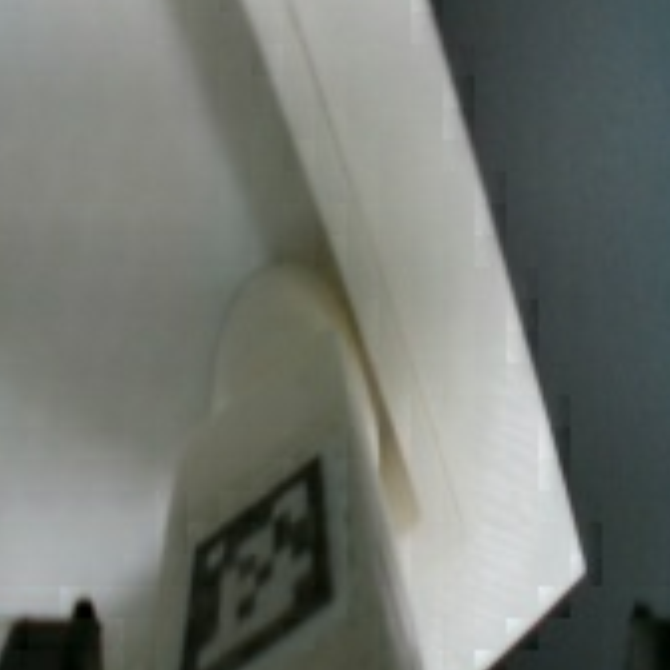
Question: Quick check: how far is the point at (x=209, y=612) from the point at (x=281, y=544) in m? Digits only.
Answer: 0.010

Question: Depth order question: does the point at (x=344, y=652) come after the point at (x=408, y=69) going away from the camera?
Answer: nope

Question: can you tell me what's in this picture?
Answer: it's a blurry close-up of a pale, round-ended piece with a printed marker, resting against a whitish surface with a raised edge, with a dark blue-grey area beyond it.

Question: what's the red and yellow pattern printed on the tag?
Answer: the tag's pattern is actually black and white, not red and yellow.

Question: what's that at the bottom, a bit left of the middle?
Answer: it's a square black and white marker, like a fiducial tag, stuck on a pale object.

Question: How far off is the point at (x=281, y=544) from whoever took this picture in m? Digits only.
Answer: 0.080

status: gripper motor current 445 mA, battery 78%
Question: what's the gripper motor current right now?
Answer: the gripper motor current is 445 mA.

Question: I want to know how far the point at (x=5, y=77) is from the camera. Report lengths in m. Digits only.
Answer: 0.122

